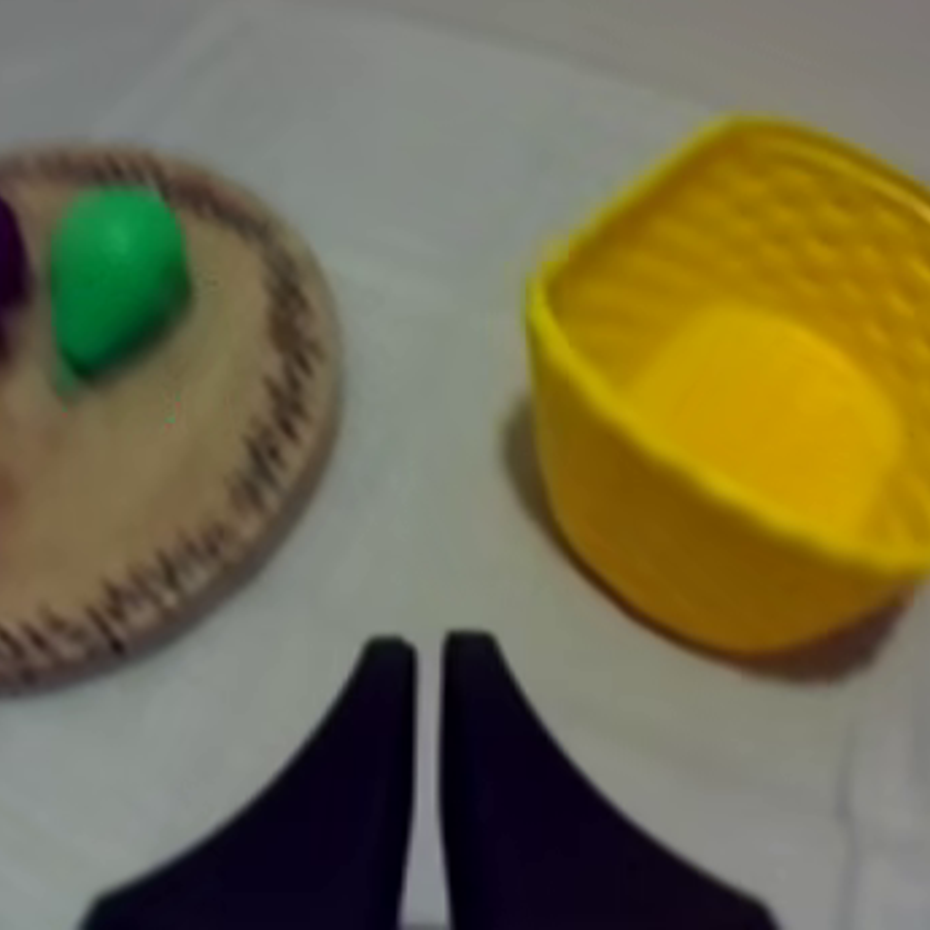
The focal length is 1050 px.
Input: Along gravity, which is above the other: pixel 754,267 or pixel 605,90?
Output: The one that's higher is pixel 754,267.
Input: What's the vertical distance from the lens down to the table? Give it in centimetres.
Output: The lens's height over the table is 36.7 cm.
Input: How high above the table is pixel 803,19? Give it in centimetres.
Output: Measured up from the table, pixel 803,19 is at 6.9 cm.
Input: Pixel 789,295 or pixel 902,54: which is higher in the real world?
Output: The one that's higher is pixel 902,54.
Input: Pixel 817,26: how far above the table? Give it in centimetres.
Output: Pixel 817,26 is 6.7 cm above the table.
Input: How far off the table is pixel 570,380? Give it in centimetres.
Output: Relative to the table, the height of pixel 570,380 is 10.6 cm.
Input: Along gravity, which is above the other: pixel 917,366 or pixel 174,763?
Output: Of pixel 917,366 and pixel 174,763, pixel 917,366 is higher.
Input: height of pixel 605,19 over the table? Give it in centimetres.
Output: Measured up from the table, pixel 605,19 is at 3.0 cm.
